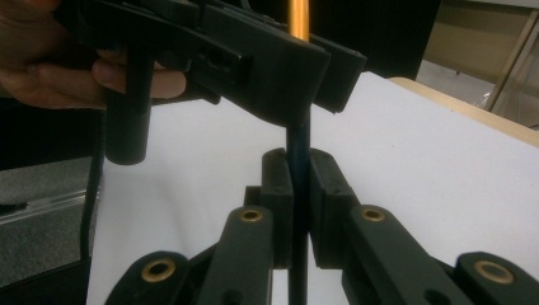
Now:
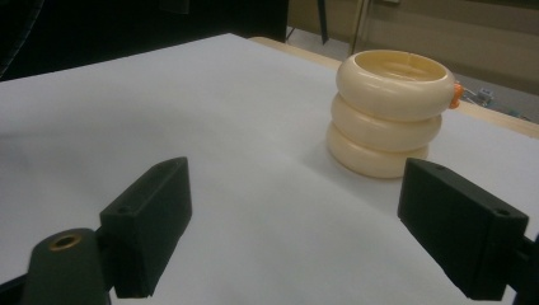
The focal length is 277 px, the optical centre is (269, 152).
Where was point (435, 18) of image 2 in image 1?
out of view
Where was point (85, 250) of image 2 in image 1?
on the gripper
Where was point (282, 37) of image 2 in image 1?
[415, 74]
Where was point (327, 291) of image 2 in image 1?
out of view
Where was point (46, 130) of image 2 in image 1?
[171, 174]
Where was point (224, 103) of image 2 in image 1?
[371, 175]
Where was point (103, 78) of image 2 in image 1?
[232, 113]
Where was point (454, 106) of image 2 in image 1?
out of view
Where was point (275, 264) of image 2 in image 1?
out of view
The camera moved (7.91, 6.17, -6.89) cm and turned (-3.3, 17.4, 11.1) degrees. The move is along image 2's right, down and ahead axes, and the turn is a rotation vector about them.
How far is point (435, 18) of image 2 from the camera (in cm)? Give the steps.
Same point in image 1: out of view, so can't triangulate
Estimated depth ~ 122.0 cm
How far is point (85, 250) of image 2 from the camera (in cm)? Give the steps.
Same point in image 1: it moves with the camera, so can't triangulate
Estimated depth ~ 5.7 cm
